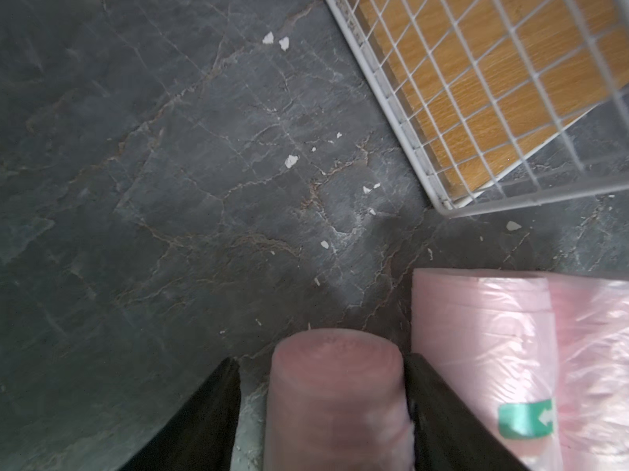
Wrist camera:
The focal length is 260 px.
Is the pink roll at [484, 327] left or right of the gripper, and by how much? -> 5.3 centimeters right.
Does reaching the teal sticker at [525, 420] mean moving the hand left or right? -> Right.
